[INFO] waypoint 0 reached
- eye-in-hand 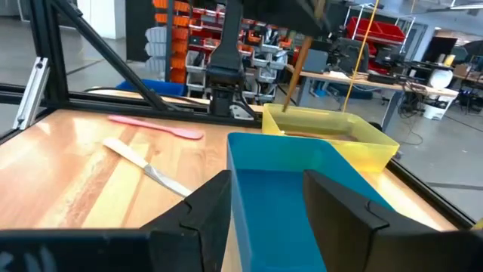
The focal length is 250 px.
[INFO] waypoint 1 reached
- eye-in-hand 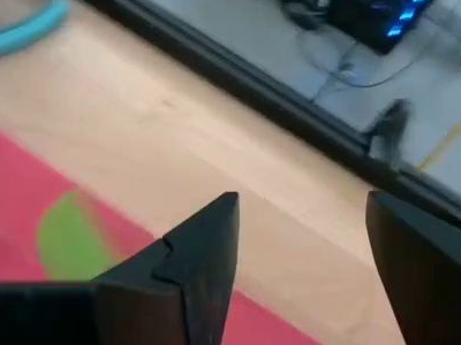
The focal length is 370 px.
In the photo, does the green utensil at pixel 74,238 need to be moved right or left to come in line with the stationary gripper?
Right.
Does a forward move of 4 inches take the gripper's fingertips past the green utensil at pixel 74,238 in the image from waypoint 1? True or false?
True.
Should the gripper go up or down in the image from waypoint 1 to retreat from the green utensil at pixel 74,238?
Up.
